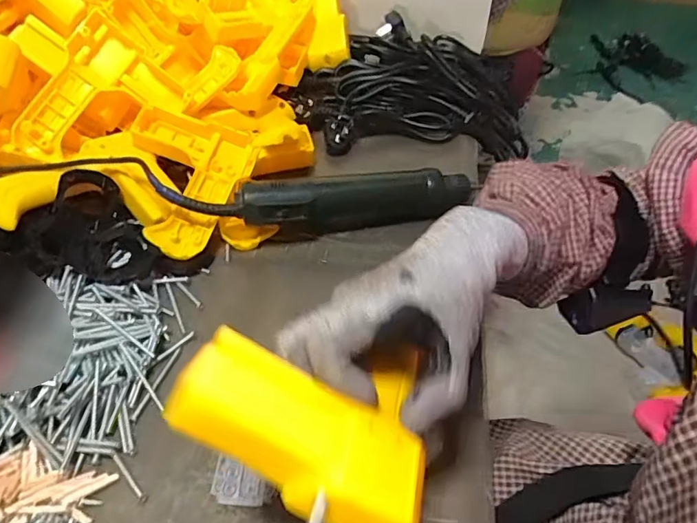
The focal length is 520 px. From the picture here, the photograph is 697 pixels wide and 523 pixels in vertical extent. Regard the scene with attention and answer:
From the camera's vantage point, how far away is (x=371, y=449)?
0.220m

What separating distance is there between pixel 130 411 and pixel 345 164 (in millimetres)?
323

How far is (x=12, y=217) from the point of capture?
0.420m

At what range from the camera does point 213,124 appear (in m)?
0.507

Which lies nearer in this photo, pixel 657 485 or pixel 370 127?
pixel 657 485

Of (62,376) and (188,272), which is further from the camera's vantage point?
(188,272)

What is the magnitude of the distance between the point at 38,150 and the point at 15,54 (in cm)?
8.9

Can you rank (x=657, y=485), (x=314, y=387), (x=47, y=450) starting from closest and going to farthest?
(x=314, y=387) → (x=657, y=485) → (x=47, y=450)

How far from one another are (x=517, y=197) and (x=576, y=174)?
0.223 feet

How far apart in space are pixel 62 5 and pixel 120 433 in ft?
1.329

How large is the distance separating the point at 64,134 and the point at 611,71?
1898mm

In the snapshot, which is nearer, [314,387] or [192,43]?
[314,387]

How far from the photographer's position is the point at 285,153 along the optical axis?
1.725ft

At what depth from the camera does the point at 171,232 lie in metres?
0.446

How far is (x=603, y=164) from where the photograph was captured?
1553 mm

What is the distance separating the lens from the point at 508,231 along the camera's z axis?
12.90 inches

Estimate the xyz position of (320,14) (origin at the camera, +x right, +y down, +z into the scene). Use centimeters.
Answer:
(-3.2, -27.9, 58.2)

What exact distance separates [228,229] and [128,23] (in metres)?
0.264

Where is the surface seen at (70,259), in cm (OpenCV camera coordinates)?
(-22.6, -0.2, 41.5)

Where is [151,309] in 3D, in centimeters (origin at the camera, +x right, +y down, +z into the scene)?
(-16.0, 3.9, 41.5)

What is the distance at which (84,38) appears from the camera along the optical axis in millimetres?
491

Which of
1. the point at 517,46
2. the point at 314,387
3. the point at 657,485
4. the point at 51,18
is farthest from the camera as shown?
the point at 517,46

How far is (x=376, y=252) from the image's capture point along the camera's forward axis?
45.5 centimetres
